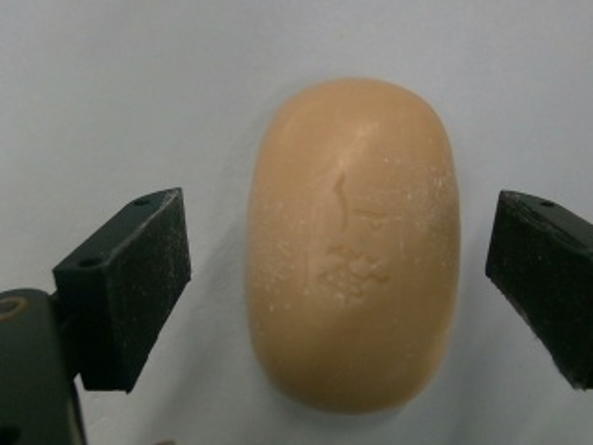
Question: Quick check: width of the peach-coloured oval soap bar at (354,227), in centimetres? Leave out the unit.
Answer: 5.5

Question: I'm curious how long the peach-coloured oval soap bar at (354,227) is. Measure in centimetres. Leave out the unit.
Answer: 8.9

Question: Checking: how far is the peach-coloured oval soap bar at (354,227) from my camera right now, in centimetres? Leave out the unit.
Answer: 10.1

